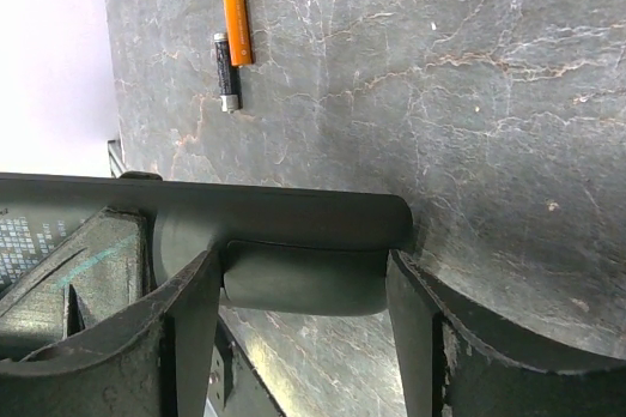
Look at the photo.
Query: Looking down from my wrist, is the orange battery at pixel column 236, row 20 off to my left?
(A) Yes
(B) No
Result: A
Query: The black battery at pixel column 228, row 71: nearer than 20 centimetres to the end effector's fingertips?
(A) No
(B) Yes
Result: B
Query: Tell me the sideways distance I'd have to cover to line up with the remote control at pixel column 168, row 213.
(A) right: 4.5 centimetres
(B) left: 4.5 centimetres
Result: B
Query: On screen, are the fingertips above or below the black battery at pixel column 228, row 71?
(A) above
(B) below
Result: B
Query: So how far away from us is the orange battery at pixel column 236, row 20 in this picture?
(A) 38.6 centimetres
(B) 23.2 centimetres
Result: B
